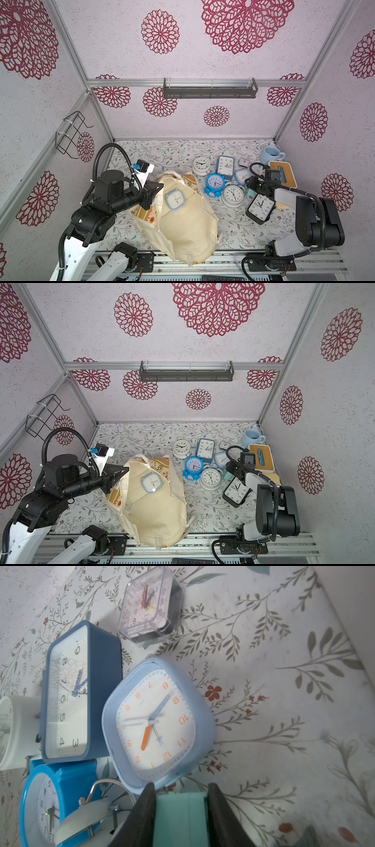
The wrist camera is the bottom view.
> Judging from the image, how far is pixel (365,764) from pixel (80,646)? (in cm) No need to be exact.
Around 28cm.
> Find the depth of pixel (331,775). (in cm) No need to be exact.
Around 10cm.
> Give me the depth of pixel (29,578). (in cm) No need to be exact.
Around 31cm.
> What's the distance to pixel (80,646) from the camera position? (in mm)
Around 191mm.
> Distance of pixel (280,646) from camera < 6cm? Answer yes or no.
No.
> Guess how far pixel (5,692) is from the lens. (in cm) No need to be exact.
Around 38cm.
